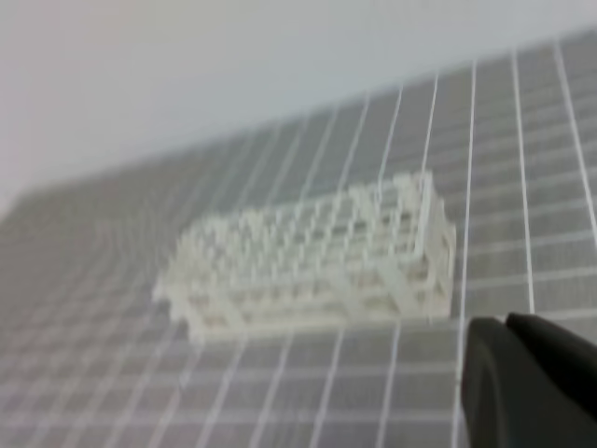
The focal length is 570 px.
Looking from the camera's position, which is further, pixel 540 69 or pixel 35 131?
pixel 35 131

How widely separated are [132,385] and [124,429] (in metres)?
0.049

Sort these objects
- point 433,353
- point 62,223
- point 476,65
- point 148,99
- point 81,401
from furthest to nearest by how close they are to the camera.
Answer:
point 62,223
point 148,99
point 476,65
point 81,401
point 433,353

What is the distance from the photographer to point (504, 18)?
681mm

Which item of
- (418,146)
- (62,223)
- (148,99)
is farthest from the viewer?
(62,223)

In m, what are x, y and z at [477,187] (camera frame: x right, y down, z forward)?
(0.174, -0.048, 0.526)

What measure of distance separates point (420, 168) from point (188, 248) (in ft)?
0.830

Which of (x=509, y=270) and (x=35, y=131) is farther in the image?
(x=35, y=131)

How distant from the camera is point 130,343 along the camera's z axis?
0.589 m

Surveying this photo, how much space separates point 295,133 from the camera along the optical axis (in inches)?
31.95

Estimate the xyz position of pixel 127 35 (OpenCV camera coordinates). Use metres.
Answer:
(-0.231, -0.294, 0.821)

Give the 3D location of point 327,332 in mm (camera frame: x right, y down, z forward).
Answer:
(33, 76, 466)

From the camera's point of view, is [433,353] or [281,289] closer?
[433,353]

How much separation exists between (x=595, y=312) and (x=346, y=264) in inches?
6.55

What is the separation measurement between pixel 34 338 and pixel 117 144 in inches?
15.51

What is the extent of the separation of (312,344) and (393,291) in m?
0.091

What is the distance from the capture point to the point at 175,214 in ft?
2.584

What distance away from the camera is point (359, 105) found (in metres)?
0.783

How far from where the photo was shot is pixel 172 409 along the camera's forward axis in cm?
48.4

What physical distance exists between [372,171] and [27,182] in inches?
29.57

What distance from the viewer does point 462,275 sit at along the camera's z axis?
45.0cm

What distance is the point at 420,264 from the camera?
40.8 cm

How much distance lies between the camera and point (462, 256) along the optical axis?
0.465m
